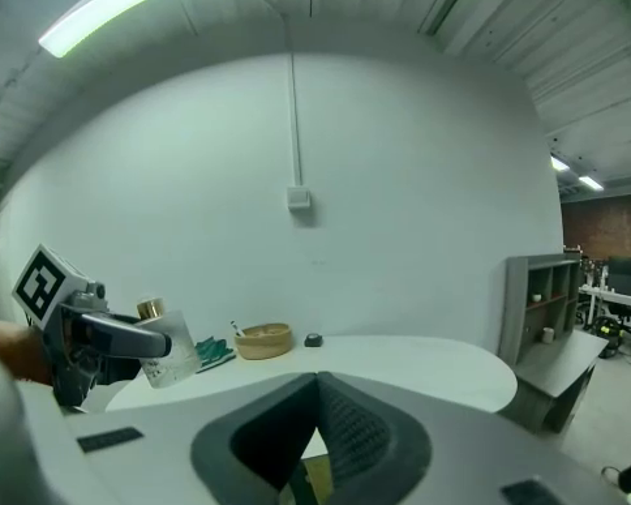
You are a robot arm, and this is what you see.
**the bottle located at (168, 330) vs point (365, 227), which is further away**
Point (365, 227) is the more distant one.

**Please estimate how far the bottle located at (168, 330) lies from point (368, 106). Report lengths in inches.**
Around 43.4 in.

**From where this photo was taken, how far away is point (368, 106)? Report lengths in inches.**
That's 32.6 in.

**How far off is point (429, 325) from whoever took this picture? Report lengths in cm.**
Around 83.2 cm.

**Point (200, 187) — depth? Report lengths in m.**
It's about 0.781 m away.

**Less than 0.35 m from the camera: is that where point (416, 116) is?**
no

